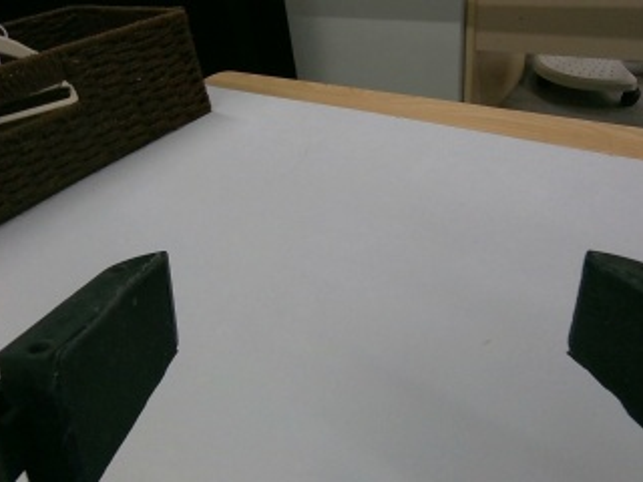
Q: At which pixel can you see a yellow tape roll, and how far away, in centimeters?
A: not in the image
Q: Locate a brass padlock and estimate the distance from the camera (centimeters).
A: not in the image
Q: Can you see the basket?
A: yes
